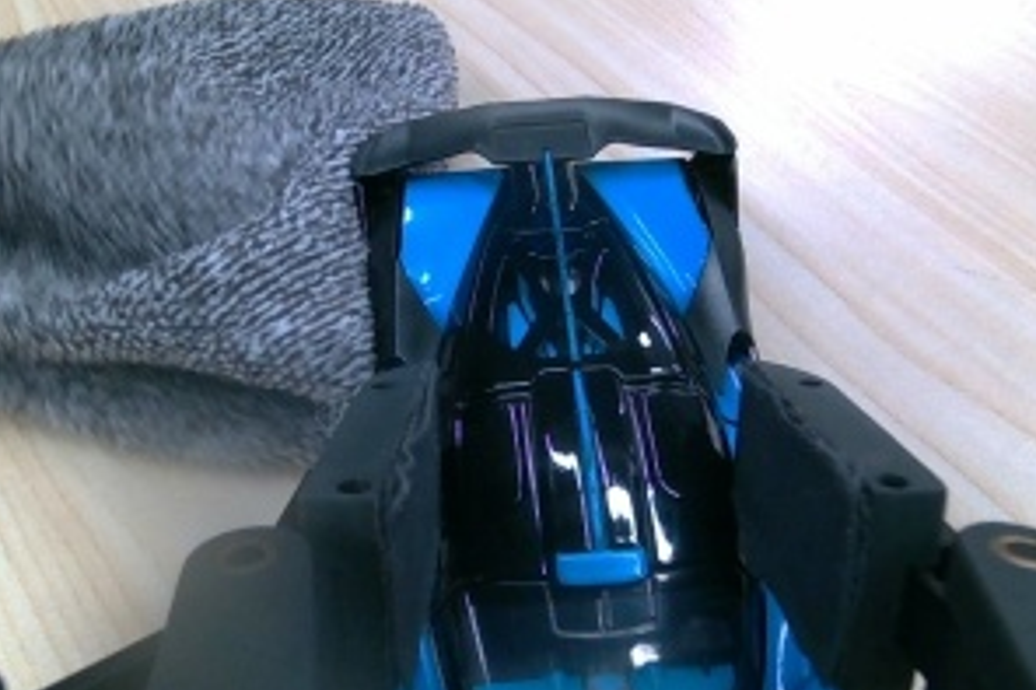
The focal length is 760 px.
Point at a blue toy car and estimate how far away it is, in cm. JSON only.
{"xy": [614, 684], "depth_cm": 8.1}
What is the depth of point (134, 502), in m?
0.135
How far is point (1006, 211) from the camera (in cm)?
17.1
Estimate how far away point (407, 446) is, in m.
0.077
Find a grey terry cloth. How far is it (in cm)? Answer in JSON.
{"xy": [141, 302], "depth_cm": 12.7}
